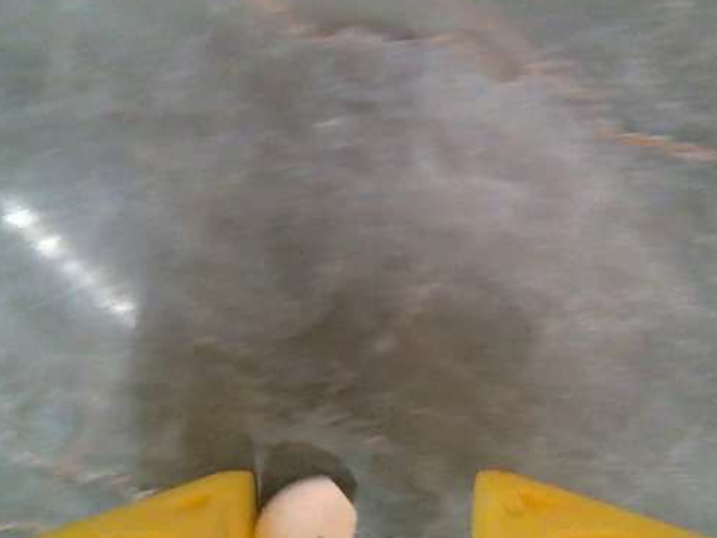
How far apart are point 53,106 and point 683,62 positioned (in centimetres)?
8.7

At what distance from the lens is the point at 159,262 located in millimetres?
83

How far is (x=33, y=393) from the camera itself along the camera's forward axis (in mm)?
87

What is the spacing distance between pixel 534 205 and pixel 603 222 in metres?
0.011

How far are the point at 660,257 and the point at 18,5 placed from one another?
0.096 metres

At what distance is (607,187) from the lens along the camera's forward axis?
0.085m

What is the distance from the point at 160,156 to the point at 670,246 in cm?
7.7

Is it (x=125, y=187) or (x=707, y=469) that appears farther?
(x=707, y=469)

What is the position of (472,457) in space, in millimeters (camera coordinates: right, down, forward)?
(19, 32, 96)

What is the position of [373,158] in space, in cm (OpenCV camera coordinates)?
(0.2, -1.6, 8.1)

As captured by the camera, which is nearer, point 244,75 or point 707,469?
point 244,75

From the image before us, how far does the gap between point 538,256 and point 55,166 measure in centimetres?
7.0

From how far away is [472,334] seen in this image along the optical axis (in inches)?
3.52

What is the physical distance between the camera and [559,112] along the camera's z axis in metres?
0.081

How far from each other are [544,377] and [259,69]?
0.064 meters

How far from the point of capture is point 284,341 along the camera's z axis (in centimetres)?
8.7

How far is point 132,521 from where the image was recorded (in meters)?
0.073

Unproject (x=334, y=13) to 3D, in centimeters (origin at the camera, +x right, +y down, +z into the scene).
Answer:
(-0.3, -3.3, 7.6)

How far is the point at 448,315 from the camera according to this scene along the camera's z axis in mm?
88

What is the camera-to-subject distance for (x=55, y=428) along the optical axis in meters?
0.089
